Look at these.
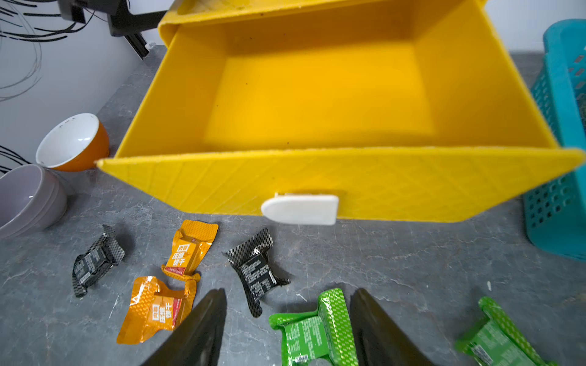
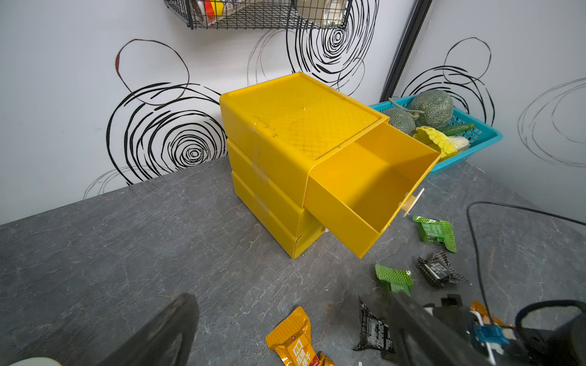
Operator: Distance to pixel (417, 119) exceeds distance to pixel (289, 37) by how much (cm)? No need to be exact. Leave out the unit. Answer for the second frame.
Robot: 11
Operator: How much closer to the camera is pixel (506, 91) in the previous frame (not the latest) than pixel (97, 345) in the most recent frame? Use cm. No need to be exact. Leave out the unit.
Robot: 20
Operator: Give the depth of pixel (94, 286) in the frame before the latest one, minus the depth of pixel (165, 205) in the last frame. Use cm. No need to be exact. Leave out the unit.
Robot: -15
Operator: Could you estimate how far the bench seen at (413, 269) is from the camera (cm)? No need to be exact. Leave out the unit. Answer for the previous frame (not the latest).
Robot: 24
